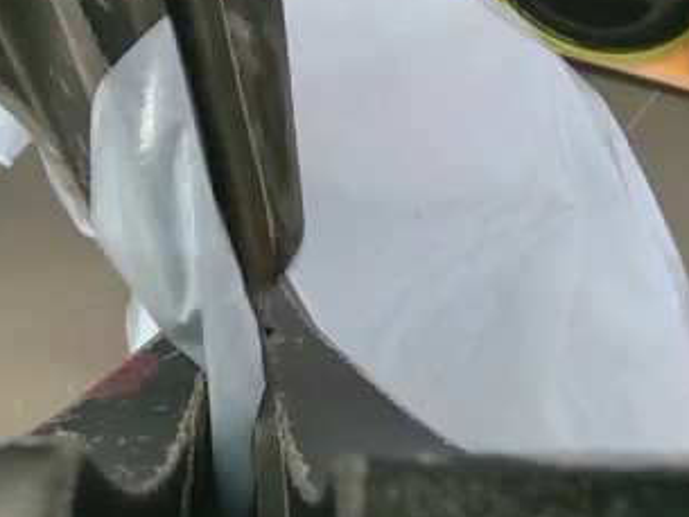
Q: At what distance from the camera does the spot at x=199, y=398 appear, in millimeters? A rough figure will do. Tell me briefly.
A: Maybe 89 millimetres.
Q: Distance from the spot at x=263, y=50 to the spot at x=592, y=3, in millimeters? A rough figure will do. Tell me briefly.
A: Best guess: 555 millimetres.
Q: What's the depth to the spot at x=254, y=179, in millimeters? A rough figure will do. Tell me briefly.
A: Somewhere near 85 millimetres.
Q: Please estimate how far the spot at x=236, y=152 lies from the spot at x=59, y=37. Answer in millimeters. A rough figure will do. Tell me briefly.
A: I get 20 millimetres.
Q: Depth estimate for the spot at x=236, y=152, please. Answer in millimeters. A rough figure will do. Tell me briefly.
A: 83 millimetres, roughly.
Q: From this vantage point, how far off is the spot at x=263, y=50, in millimeters? A rough figure will do. Tell me briefly.
A: Roughly 81 millimetres.
Q: I'm trying to figure out if the spot at x=59, y=37 or the spot at x=592, y=3 is closer to the camera. Which? Tell me briefly.
A: Closer: the spot at x=59, y=37
